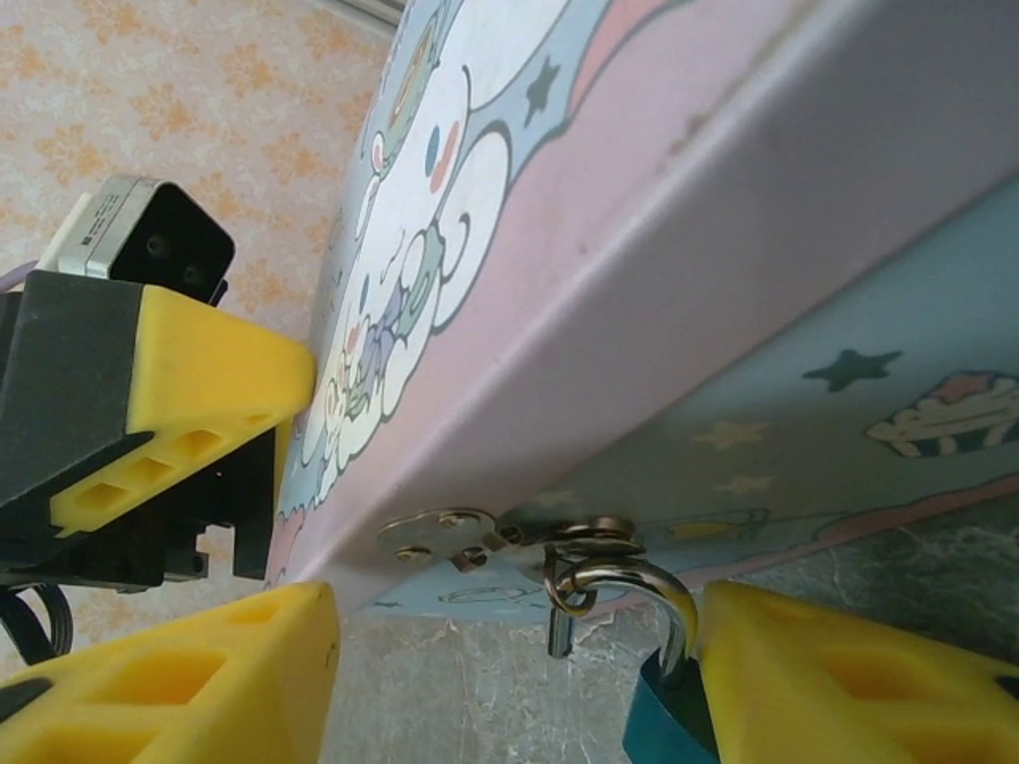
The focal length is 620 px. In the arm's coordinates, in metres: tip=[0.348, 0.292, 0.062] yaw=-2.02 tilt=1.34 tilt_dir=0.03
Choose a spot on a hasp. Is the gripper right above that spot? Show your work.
Hasp: pixel (478, 534)
Going straight down, the gripper lands at: (559, 616)
Error right in the picture ~ 0.011 m (measured parallel to the ground, though from here the point appears left of the landing spot)
Error up in the picture ~ 0.007 m
Picture right, in the arm's axes = (cos(yaw), sin(yaw)) = (cos(-2.02), sin(-2.02)) = (-0.434, -0.901)
Picture up, in the arm's axes = (-sin(yaw), cos(yaw)) = (0.901, -0.434)
Move = error right * picture right + error up * picture up = 0.011 * (-0.434, -0.901) + 0.007 * (0.901, -0.434) = (0.002, -0.013) m
Goal = tip + move = (0.348, 0.292) + (0.002, -0.013) = (0.350, 0.279) m
Length of the move = sqrt(0.002**2 + (-0.013)**2) = 0.013 m
Lined up (within 0.02 m)? 0.013 < 0.02, so yes
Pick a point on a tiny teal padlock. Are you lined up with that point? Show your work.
Tiny teal padlock: pixel (656, 729)
Going straight down, the gripper lands at: (559, 616)
Error right in the picture ~ -0.003 m
Error up in the picture ~ -0.014 m
Picture right, in the arm's axes = (cos(yaw), sin(yaw)) = (cos(-2.02), sin(-2.02)) = (-0.434, -0.901)
Picture up, in the arm's axes = (-sin(yaw), cos(yaw)) = (0.901, -0.434)
Move = error right * picture right + error up * picture up = -0.003 * (-0.434, -0.901) + (-0.014) * (0.901, -0.434) = (-0.011, 0.009) m
Goal = tip + move = (0.348, 0.292) + (-0.011, 0.009) = (0.337, 0.301) m
Length of the move = sqrt((-0.011)**2 + 0.009**2) = 0.014 m
Lined up (within 0.02 m)? 0.014 < 0.02, so yes
